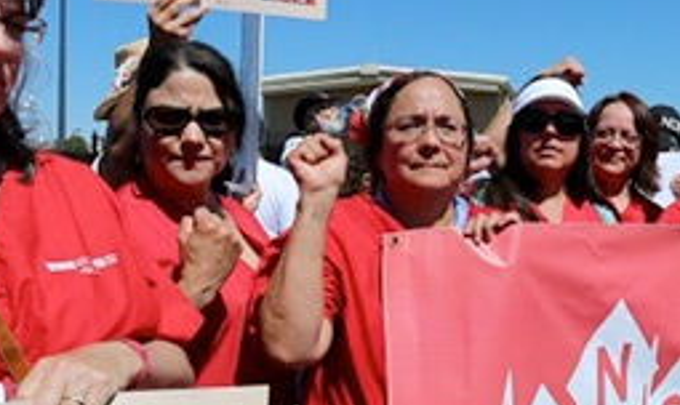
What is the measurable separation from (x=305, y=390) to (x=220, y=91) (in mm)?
827

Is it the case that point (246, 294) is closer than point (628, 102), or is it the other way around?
point (246, 294)

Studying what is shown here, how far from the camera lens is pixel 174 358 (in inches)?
60.0

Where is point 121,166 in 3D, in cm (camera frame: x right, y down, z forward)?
(-59, -10, 244)

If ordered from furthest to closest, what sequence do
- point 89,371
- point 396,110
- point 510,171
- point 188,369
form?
point 510,171 > point 396,110 > point 188,369 > point 89,371

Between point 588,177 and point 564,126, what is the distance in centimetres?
28

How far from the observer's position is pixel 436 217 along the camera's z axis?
2.10 metres

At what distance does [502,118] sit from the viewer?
3.41 m

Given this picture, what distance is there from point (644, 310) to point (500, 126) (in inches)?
54.4

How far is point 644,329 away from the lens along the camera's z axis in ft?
7.10

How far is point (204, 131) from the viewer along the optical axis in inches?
88.5

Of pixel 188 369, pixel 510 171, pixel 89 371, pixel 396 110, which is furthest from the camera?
pixel 510 171

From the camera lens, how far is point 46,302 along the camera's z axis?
4.57 feet

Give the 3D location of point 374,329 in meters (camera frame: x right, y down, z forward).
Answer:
(0.08, 0.27, 1.78)

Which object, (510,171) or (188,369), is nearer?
(188,369)

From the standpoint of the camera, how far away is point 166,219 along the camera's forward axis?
2217 mm

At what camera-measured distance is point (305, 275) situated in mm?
1690

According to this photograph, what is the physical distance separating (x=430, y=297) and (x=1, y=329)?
82cm

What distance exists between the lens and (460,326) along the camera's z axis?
1775 millimetres

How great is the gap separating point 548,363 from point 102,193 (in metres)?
1.05

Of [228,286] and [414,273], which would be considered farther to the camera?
[228,286]

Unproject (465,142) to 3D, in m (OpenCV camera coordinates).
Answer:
(0.31, -0.15, 2.08)

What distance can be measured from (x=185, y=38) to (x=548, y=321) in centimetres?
137
